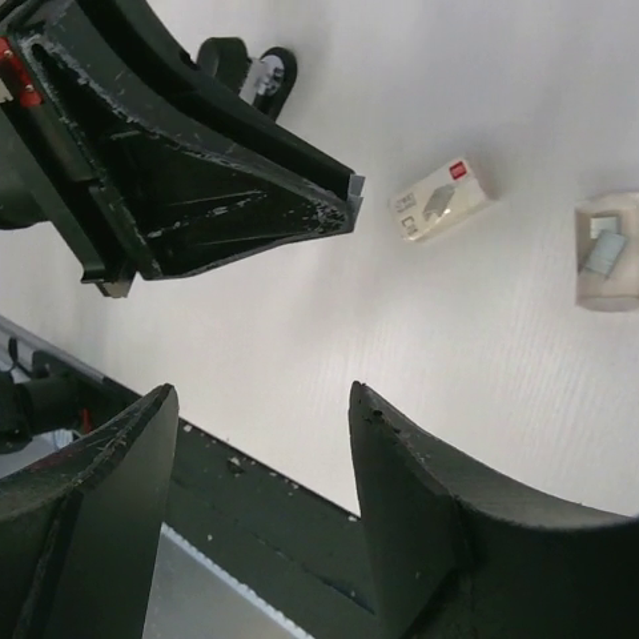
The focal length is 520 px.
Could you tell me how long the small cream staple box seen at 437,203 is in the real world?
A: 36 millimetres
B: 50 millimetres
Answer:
B
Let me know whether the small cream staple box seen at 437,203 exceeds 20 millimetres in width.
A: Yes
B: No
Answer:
A
